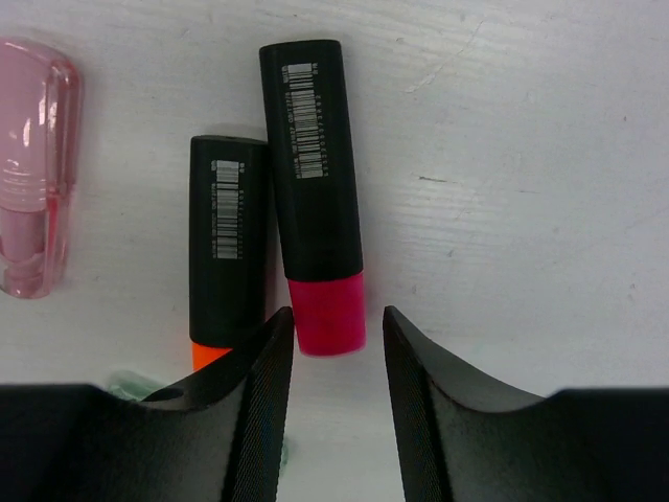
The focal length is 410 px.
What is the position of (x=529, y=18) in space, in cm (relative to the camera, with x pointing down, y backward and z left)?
(-7.2, -12.2, -5.6)

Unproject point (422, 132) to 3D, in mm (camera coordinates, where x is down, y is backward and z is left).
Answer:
(-41, -135, -26)

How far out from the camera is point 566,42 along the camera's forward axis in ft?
0.412

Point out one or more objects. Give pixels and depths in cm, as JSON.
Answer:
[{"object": "pink-capped black highlighter", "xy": [314, 187], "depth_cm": 12.7}]

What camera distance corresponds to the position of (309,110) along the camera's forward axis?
11.8 centimetres

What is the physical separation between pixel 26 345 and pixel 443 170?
17.7 cm

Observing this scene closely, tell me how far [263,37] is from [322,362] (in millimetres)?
122

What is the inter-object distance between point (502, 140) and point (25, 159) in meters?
0.151

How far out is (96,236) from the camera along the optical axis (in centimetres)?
14.6

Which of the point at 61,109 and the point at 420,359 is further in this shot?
the point at 61,109

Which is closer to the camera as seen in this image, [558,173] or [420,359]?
[420,359]

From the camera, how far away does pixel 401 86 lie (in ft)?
0.424

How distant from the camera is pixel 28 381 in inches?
6.78

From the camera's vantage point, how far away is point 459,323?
6.61 inches

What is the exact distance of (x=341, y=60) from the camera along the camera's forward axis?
0.119m

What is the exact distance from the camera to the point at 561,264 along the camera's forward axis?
158mm
